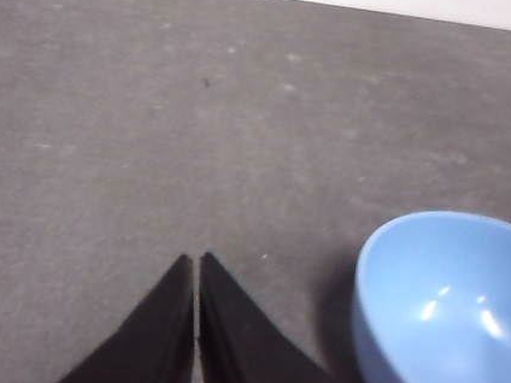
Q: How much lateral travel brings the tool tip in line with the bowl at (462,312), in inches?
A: 5.3 in to the right
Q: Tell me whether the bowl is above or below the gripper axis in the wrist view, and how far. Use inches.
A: 4.3 in down
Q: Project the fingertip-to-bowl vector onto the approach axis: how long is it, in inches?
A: 5.0 in
